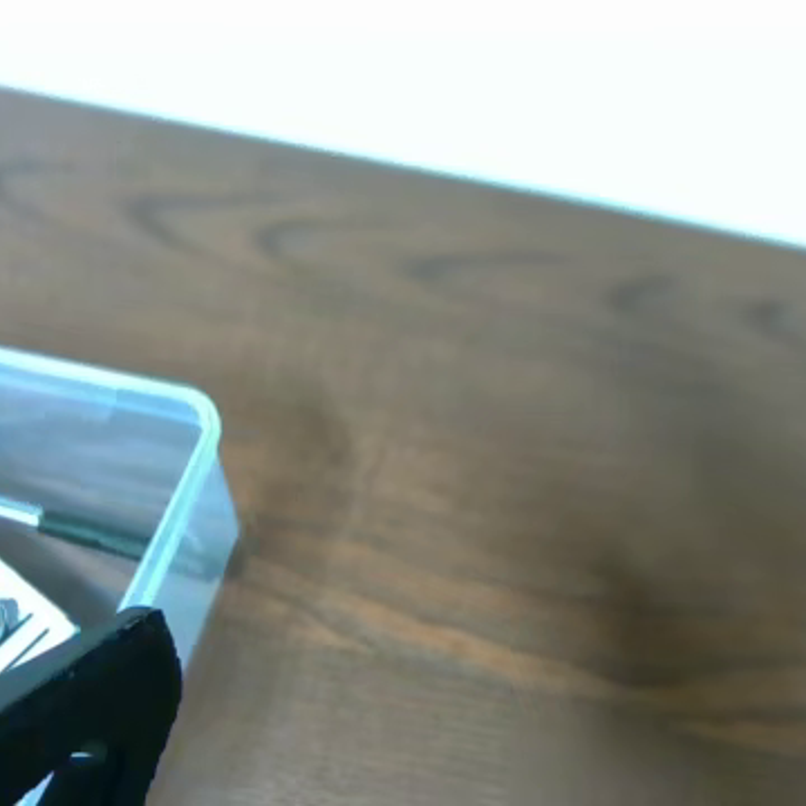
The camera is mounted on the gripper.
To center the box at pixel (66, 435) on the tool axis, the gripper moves 199 mm left and 78 mm down.
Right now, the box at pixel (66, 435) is 304 mm from the gripper tips.
